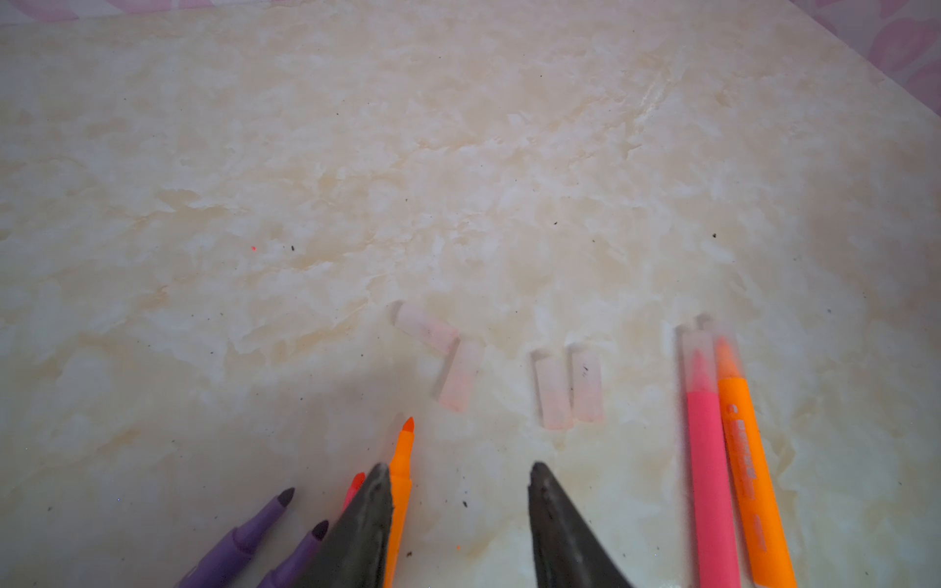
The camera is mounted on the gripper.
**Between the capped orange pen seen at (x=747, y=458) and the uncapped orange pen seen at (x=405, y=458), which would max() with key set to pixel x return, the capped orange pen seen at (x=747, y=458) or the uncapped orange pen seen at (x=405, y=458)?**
the capped orange pen

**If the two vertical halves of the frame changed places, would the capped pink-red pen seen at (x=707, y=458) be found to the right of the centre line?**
no

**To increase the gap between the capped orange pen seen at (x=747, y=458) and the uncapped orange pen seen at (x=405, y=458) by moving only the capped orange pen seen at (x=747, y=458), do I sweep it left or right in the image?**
right

